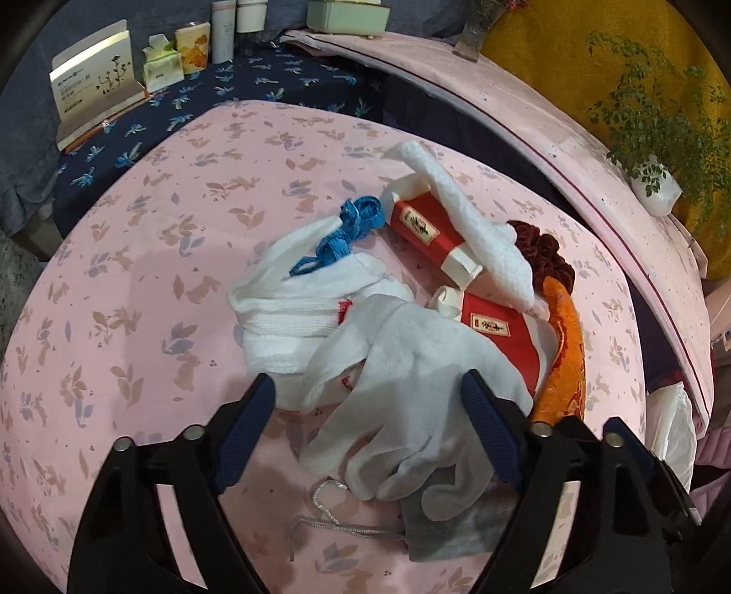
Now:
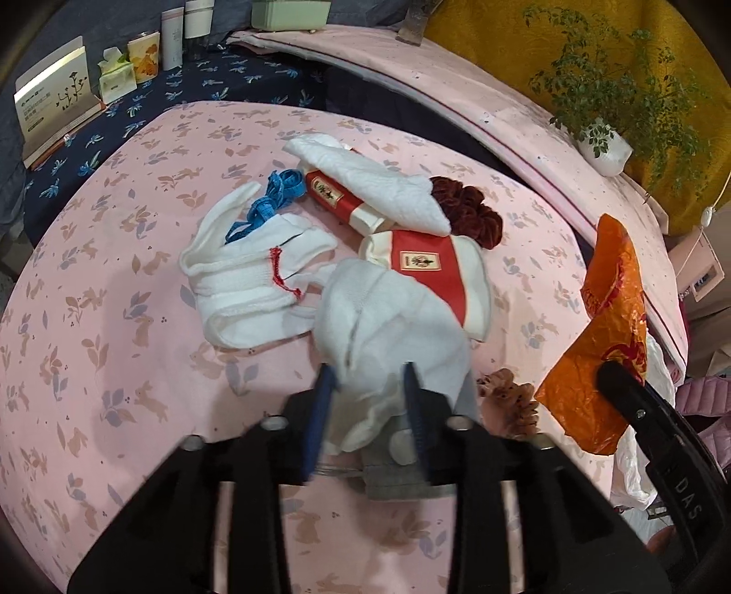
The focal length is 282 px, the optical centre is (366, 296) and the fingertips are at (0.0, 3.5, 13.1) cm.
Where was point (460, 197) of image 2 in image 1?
[536, 245]
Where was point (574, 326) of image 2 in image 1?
[623, 386]
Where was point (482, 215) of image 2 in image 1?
[556, 268]
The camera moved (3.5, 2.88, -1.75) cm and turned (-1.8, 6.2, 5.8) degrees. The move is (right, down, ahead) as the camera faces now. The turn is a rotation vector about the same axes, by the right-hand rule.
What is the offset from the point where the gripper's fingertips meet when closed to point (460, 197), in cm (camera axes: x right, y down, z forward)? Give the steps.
Same point in image 1: (536, 245)
Lens distortion: too large to triangulate
Depth by eye ≈ 25.5 cm
Right of the camera ≈ 9.3 cm
Down from the camera ≈ -9.8 cm
From the fingertips = (right, down, depth) - fingertips = (9.3, -9.8, 25.5) - (0.0, 3.5, 13.1) = (9.3, -13.3, 12.4) cm
Between the fingers? no
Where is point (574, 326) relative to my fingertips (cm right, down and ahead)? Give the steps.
Same point in image 1: (623, 386)
Lens distortion: too large to triangulate
Depth by eye ≈ 24.1 cm
Right of the camera ≈ 22.3 cm
Down from the camera ≈ 3.3 cm
From the fingertips = (right, down, depth) - fingertips = (22.3, 3.3, 24.1) - (0.0, 3.5, 13.1) = (22.3, -0.2, 11.0) cm
Between the fingers? no
